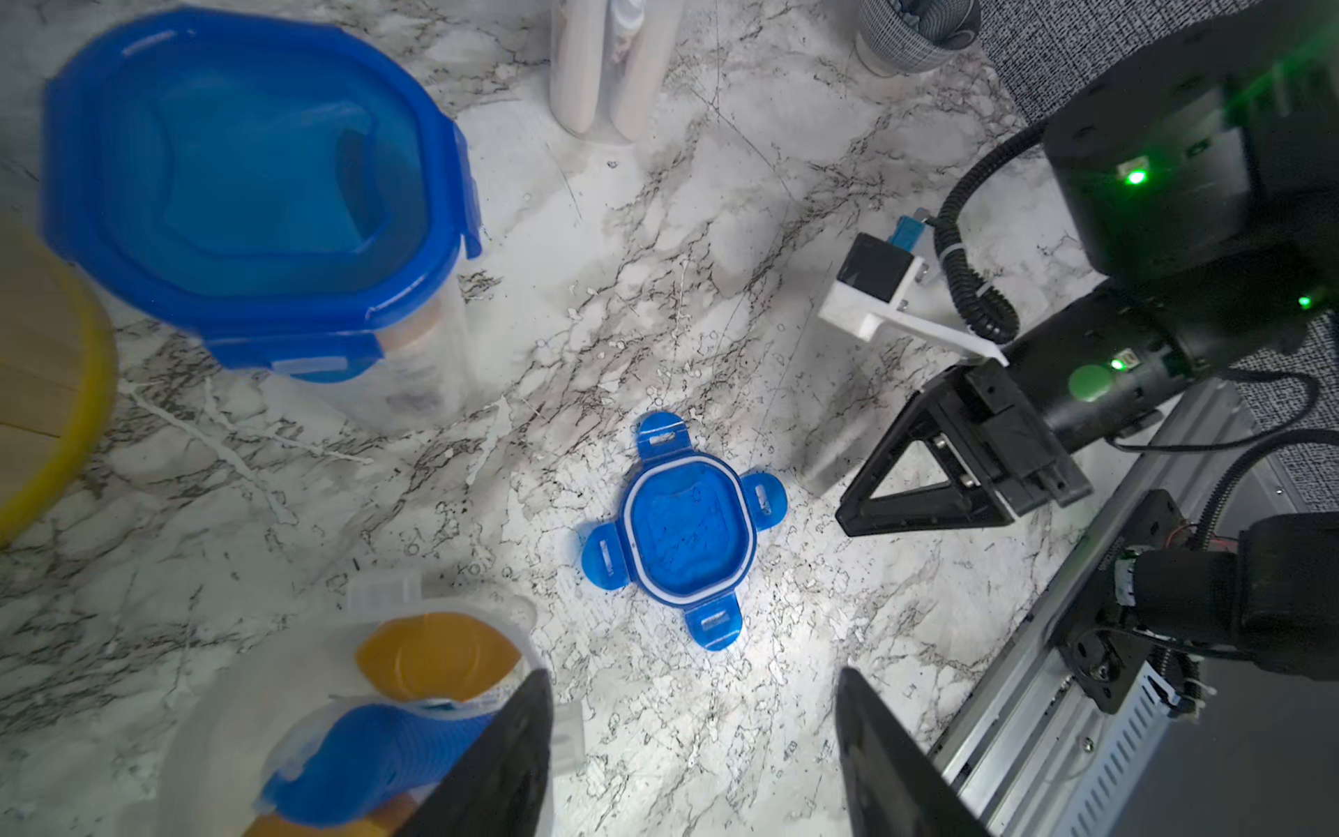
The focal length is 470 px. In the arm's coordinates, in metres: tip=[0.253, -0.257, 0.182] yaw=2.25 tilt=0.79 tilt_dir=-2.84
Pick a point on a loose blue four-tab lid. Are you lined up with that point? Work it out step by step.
Loose blue four-tab lid: at (684, 536)
Where the gripper would land if lowered vertically: (575, 606)
Error right in the image ≈ 0.060 m
Error up in the image ≈ 0.035 m
Image right, in the arm's axes = (cos(yaw), sin(yaw)) = (cos(2.25), sin(2.25)) = (-0.628, 0.778)
Image up, in the arm's axes = (-sin(yaw), cos(yaw)) = (-0.778, -0.628)
Move = error right × image right + error up × image up = 0.060 × (-0.628, 0.778) + 0.035 × (-0.778, -0.628) = (-0.065, 0.025) m
Goal = tip + move = (0.253, -0.257) + (-0.065, 0.025) = (0.188, -0.232) m
Distance to move = √((-0.065)² + 0.025²) = 0.070 m
Lined up (within 0.02 m)? 0.070 ≥ 0.02, so no
